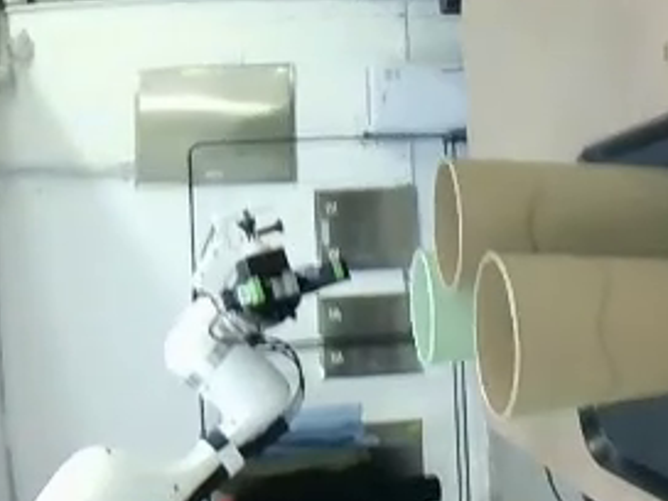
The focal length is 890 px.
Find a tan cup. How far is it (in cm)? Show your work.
Location: (573, 330)
Endpoints: (631, 259), (631, 399)
Span in pixels = 399 - 259 = 140 px
Real span ~ 7.1 cm
Distance from the camera = focal length * real span / span in pixels = 890 * 7.1 / 140 = 45.1 cm
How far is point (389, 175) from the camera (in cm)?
439.1
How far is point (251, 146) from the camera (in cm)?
425.7
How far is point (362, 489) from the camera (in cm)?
427.3
